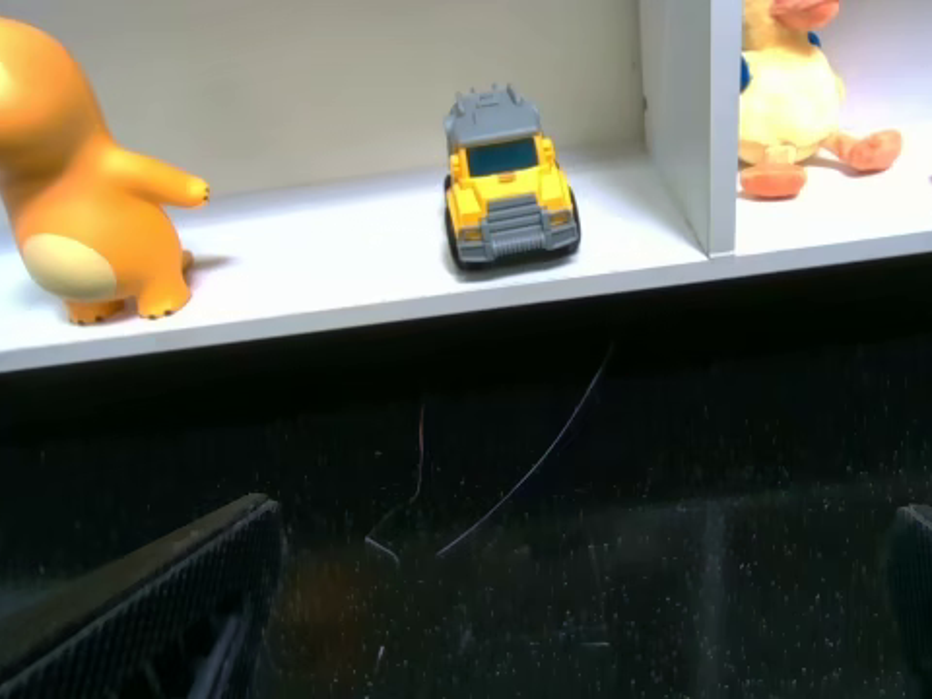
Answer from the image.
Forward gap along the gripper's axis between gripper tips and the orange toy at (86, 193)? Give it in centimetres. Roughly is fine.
About 20 cm.
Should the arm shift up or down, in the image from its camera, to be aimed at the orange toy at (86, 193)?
Up.
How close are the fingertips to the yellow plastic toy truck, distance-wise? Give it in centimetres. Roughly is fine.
About 21 cm.
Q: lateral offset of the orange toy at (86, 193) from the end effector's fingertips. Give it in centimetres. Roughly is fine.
Left: 22 cm.
